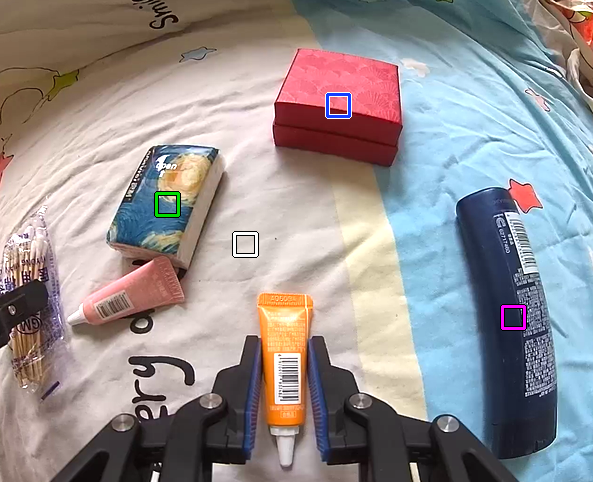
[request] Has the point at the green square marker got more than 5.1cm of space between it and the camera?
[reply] yes
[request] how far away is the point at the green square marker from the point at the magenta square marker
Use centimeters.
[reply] 17.0
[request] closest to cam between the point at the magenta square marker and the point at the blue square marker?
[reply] point at the magenta square marker
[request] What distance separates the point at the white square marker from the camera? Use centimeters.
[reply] 14.2
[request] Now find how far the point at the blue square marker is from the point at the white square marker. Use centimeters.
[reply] 8.6
